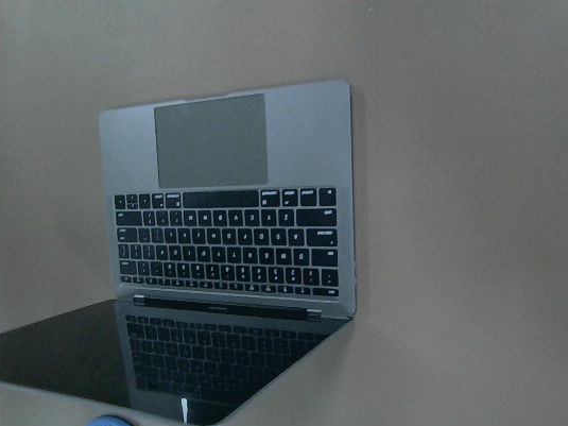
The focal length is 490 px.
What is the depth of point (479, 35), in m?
0.381
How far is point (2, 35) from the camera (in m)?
0.615
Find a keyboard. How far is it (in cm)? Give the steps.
Position in the image: (258, 241)
Edges: (226, 191), (226, 290)
Size in pixels = 290 - 191 = 99 px
Real size ≈ 10.0 cm
Distance = focal length × real size / size in pixels = 490 × 10.0 / 99 = 49.5 cm
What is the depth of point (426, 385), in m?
0.432
